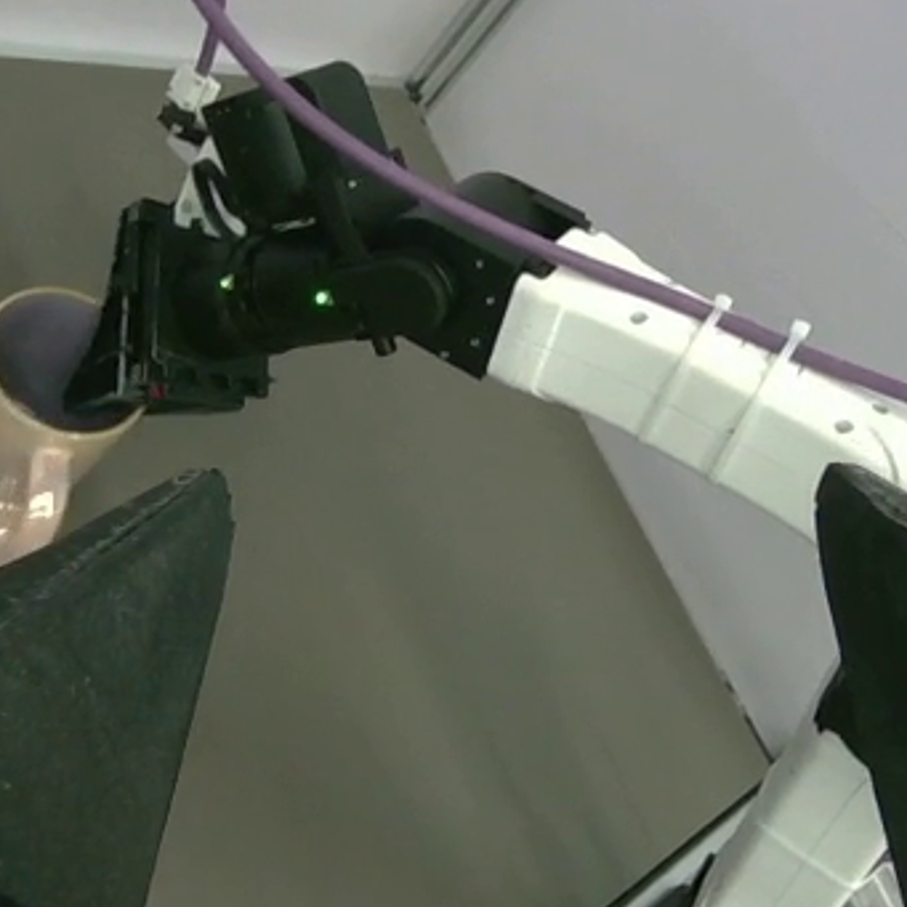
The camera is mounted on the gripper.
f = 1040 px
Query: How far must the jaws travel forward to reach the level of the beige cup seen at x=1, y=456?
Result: About 205mm, forward only.
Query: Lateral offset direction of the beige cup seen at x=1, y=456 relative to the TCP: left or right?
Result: Left, I think.
